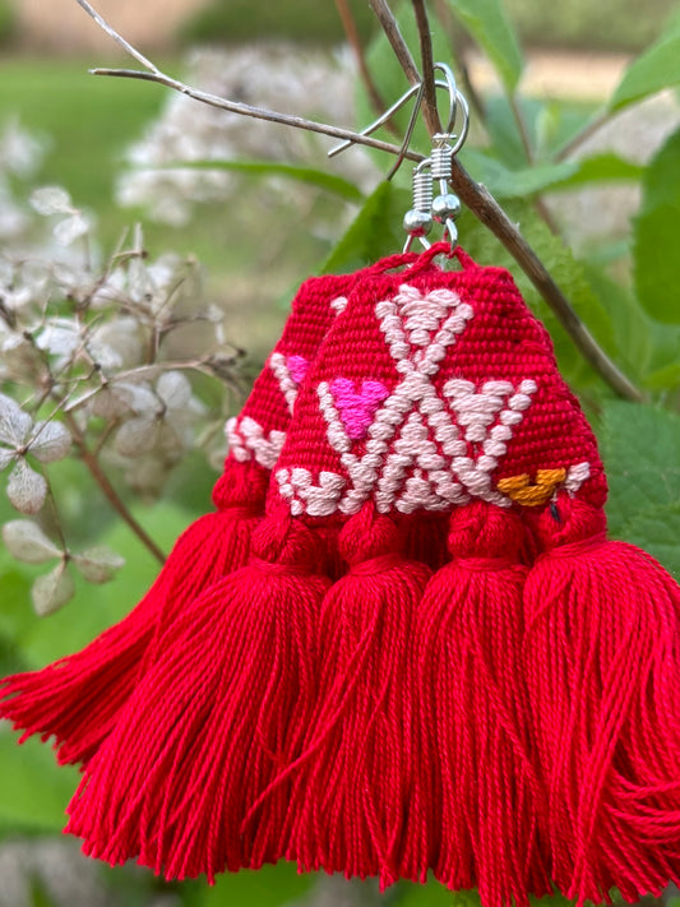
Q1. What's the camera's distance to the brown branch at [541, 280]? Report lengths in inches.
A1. 5.6 inches

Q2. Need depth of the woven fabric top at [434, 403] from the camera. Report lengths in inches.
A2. 5.1 inches

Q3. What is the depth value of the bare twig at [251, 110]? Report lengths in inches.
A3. 5.0 inches

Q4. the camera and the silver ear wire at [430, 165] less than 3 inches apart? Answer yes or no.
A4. no

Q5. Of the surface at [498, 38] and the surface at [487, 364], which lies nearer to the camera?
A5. the surface at [487, 364]

